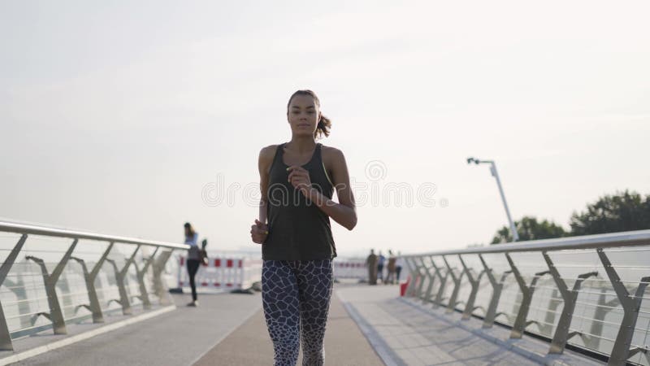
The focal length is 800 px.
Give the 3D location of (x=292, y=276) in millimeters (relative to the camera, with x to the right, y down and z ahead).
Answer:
(-174, 493, 4242)

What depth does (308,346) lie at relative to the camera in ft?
14.5

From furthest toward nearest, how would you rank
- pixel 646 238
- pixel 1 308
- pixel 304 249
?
1. pixel 1 308
2. pixel 646 238
3. pixel 304 249

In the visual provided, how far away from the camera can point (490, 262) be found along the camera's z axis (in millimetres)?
11633

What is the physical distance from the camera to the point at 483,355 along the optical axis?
8.84m

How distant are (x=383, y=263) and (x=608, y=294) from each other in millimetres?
35094

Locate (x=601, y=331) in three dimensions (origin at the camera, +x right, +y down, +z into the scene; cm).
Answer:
(251, 135, 727)

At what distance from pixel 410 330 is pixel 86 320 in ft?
15.5

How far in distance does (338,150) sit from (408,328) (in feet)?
28.2

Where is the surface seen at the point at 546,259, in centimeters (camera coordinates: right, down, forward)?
(230, 80, 833)

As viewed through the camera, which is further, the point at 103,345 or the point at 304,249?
the point at 103,345

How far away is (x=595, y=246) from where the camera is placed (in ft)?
21.7

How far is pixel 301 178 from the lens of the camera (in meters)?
4.08

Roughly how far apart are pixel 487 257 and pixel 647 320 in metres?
5.69

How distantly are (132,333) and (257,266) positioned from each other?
68.5 ft

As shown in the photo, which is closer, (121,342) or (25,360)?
(25,360)

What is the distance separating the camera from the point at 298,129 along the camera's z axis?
4402mm

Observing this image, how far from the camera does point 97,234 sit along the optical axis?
973 centimetres

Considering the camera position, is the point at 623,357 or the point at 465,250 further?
the point at 465,250

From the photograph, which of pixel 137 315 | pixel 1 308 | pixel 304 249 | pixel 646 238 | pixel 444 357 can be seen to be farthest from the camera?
pixel 137 315

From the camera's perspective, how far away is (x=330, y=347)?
9.64 meters

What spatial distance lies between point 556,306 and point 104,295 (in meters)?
6.10

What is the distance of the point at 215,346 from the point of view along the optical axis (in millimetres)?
9156
